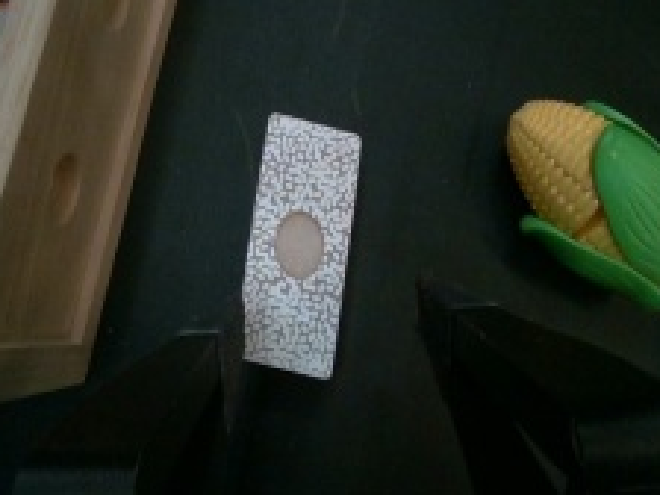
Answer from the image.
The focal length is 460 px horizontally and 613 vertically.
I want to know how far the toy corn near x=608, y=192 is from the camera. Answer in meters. 0.165 meters
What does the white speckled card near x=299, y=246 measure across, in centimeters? 3.6 centimeters
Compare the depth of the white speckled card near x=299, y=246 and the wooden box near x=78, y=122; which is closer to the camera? The wooden box
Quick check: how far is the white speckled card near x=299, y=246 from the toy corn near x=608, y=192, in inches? 4.5 inches
